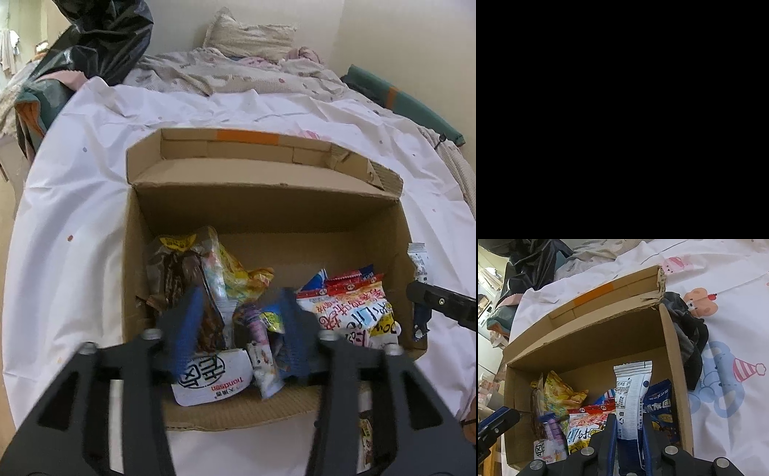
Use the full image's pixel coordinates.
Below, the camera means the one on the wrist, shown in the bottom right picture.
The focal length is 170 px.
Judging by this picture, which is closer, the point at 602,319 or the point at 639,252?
the point at 602,319

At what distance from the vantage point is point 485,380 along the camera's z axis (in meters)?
1.69

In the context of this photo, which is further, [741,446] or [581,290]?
[581,290]

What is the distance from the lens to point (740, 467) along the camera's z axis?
0.13m

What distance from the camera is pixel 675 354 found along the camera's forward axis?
0.476 ft

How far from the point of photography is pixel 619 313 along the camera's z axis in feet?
0.55

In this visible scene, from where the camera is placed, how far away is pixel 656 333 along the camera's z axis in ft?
0.68

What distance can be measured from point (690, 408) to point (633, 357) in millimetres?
114

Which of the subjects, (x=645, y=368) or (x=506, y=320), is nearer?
(x=645, y=368)

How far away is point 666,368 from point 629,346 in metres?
0.06

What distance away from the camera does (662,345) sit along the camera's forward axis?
0.791 ft

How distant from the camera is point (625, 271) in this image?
0.57m

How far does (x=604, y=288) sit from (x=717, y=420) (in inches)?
12.32

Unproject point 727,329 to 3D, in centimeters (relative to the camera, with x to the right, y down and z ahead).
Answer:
(17.0, -5.0, 24.0)

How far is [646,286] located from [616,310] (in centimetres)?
15.7

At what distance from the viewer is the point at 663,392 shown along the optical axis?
183mm

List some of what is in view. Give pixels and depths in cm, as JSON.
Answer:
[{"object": "white-and-blue bar", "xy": [631, 404], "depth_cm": 11.4}]

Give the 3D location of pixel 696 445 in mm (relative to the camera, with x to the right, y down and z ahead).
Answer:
(94, 110, 180)
